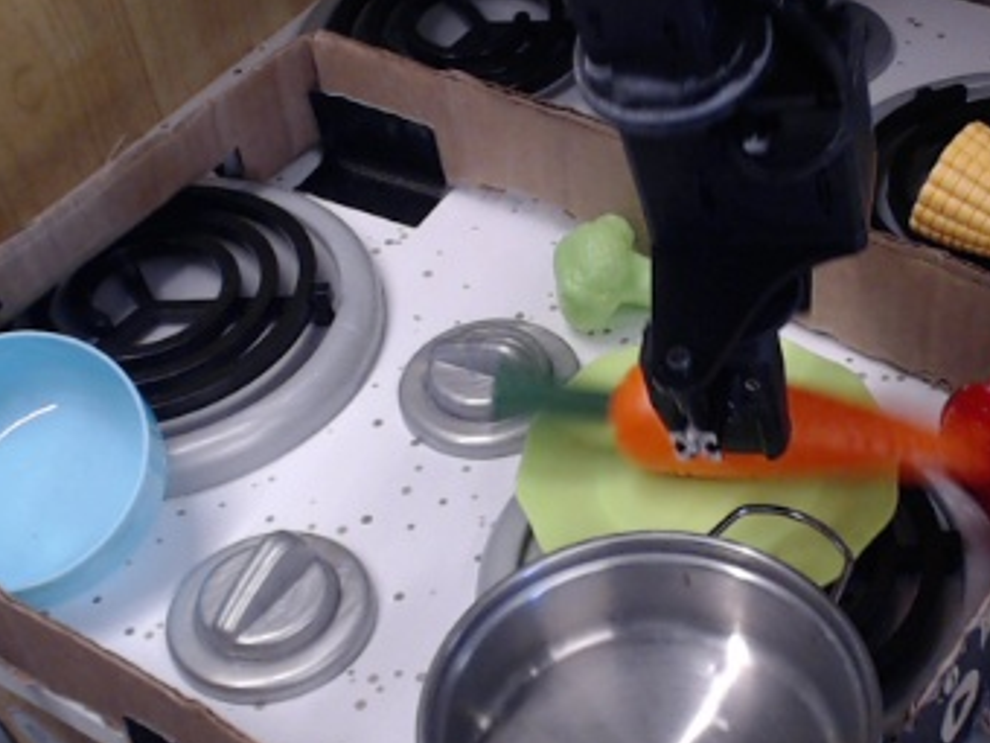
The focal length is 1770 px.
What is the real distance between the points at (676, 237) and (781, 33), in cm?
5.0
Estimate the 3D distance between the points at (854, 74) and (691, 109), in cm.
3.6
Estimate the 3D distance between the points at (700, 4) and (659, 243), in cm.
6.4
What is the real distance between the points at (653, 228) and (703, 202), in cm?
1.4
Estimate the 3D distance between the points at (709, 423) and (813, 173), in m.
0.06
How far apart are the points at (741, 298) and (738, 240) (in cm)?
1.4
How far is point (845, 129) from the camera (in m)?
0.34
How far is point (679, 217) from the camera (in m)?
0.37
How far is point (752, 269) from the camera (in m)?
0.37
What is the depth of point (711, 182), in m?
0.36
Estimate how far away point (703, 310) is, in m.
0.36
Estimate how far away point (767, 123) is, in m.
0.34
